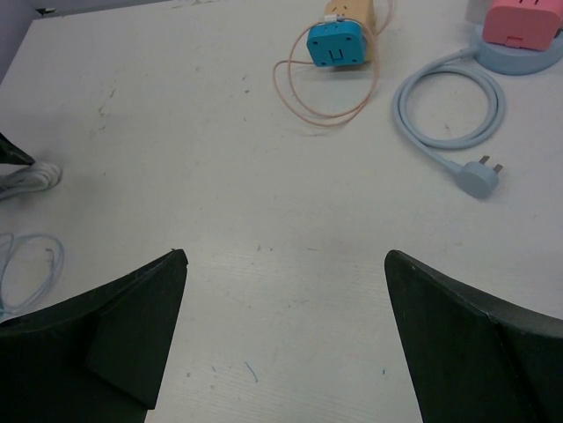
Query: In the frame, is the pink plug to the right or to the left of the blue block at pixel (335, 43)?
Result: Right.
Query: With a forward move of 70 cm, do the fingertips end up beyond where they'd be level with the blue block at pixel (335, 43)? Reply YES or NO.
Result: YES.
